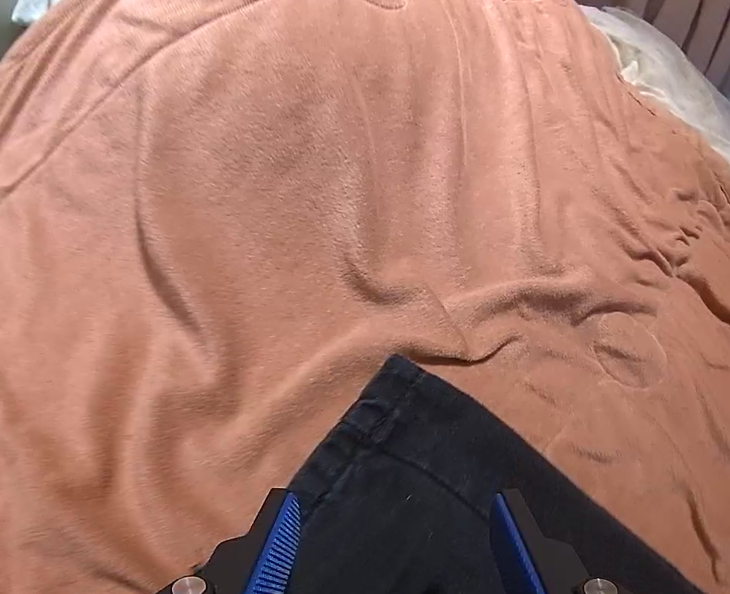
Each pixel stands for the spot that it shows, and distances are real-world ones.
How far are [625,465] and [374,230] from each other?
7.97 inches

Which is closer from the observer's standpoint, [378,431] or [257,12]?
[378,431]

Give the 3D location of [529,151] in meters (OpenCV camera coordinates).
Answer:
(0.127, -0.119, 0.339)

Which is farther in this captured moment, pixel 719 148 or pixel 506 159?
pixel 719 148

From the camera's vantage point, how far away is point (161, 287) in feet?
0.75

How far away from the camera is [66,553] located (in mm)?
137

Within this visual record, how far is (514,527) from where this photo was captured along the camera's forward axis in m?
0.10

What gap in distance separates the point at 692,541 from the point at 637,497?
53 mm

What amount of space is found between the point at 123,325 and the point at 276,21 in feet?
0.68

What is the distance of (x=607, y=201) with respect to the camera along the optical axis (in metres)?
0.36

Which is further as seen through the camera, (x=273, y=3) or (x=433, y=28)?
(x=433, y=28)

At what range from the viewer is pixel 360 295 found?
0.859 ft

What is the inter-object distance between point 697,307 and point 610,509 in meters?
0.22

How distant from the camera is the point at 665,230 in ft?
1.25

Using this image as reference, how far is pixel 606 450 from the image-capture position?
0.23 m

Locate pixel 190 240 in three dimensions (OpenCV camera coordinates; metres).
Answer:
(-0.092, -0.032, 0.232)

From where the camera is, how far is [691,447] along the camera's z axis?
236 millimetres

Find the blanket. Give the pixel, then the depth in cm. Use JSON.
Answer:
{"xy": [236, 196], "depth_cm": 24.9}
